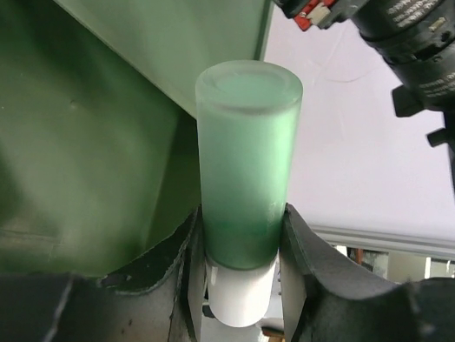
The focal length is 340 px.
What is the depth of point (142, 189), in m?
0.242
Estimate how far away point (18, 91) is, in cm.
16.1
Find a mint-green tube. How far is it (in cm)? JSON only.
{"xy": [247, 168], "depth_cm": 9.9}
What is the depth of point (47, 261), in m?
0.182
